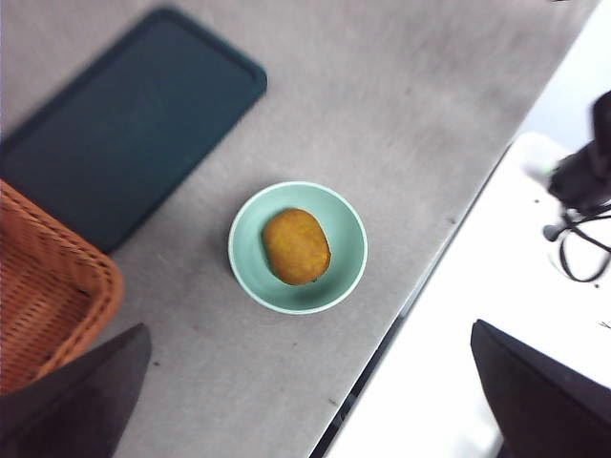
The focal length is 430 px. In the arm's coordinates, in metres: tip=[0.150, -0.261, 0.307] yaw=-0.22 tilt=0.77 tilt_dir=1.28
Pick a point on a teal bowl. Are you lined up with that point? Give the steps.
Teal bowl: at (336, 215)
Going straight down, the gripper lands at: (292, 391)
Error right in the picture ~ 0.038 m
Error up in the picture ~ 0.154 m
Picture right, in the arm's axes = (cos(yaw), sin(yaw)) = (cos(-0.22), sin(-0.22)) = (0.976, -0.218)
Picture up, in the arm's axes = (-sin(yaw), cos(yaw)) = (0.218, 0.976)
Move = error right * picture right + error up * picture up = 0.038 * (0.976, -0.218) + 0.154 * (0.218, 0.976) = (0.071, 0.142) m
Goal = tip + move = (0.150, -0.261) + (0.071, 0.142) = (0.221, -0.119) m
Length of the move = sqrt(0.071**2 + 0.142**2) = 0.159 m
Lined up (within 0.02 m)? 0.159 >= 0.02, so no
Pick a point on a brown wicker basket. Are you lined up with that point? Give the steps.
Brown wicker basket: at (60, 286)
Going straight down, the gripper lands at: (292, 391)
Error right in the picture ~ -0.207 m
Error up in the picture ~ 0.087 m
Picture right, in the arm's axes = (cos(yaw), sin(yaw)) = (cos(-0.22), sin(-0.22)) = (0.976, -0.218)
Picture up, in the arm's axes = (-sin(yaw), cos(yaw)) = (0.218, 0.976)
Move = error right * picture right + error up * picture up = -0.207 * (0.976, -0.218) + 0.087 * (0.218, 0.976) = (-0.183, 0.130) m
Goal = tip + move = (0.150, -0.261) + (-0.183, 0.130) = (-0.033, -0.131) m
Length of the move = sqrt((-0.183)**2 + 0.130**2) = 0.224 m
Lined up (within 0.02 m)? 0.224 >= 0.02, so no
